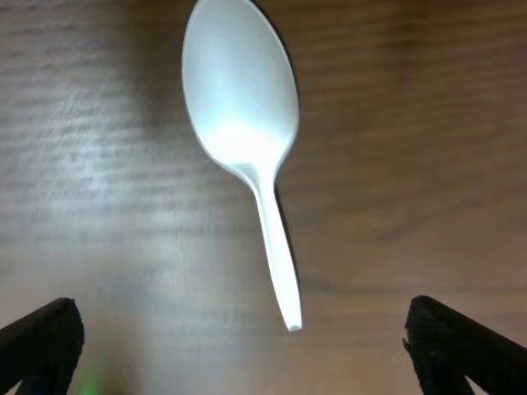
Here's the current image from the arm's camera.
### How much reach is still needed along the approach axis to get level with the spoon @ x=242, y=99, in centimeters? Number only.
5.2

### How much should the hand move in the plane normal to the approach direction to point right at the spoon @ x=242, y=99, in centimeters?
right 0.1, then up 5.1

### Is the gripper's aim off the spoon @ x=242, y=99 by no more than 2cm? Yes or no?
No

